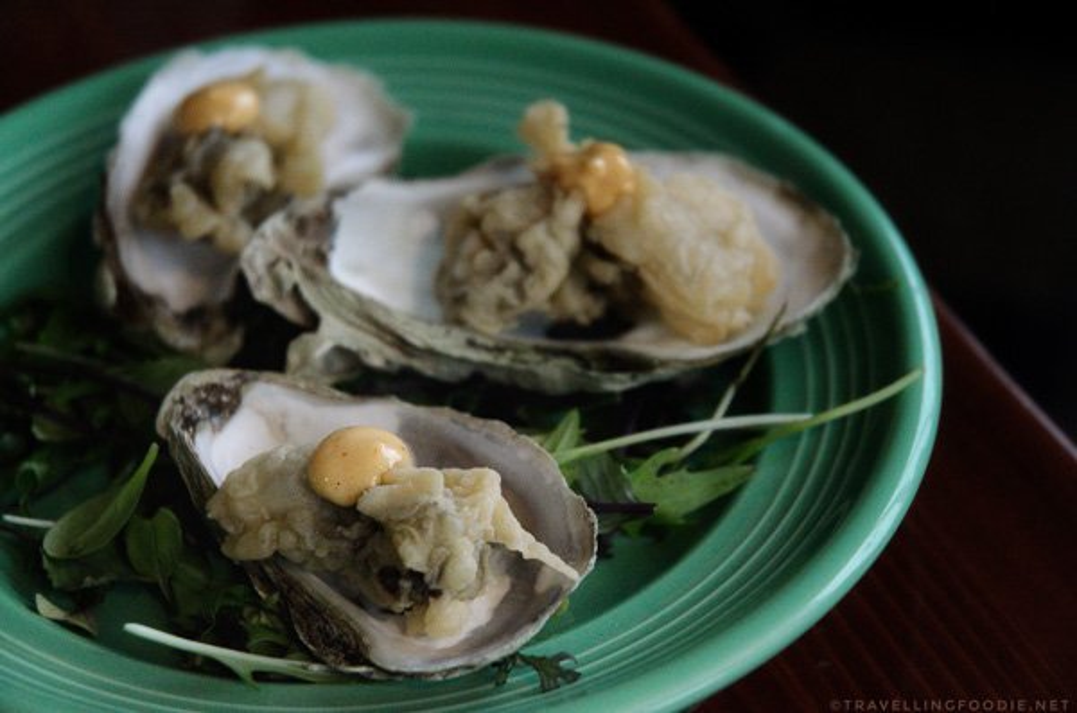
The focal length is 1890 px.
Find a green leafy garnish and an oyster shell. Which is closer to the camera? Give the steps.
Green leafy garnish: pixel (241, 658), depth ≈ 30.5 cm
Oyster shell: pixel (404, 315), depth ≈ 36.0 cm
Depths: 30.5 < 36.0
Closer to the camera: green leafy garnish
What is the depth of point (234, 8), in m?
0.480
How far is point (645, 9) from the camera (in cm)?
47.1
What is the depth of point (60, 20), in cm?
47.0
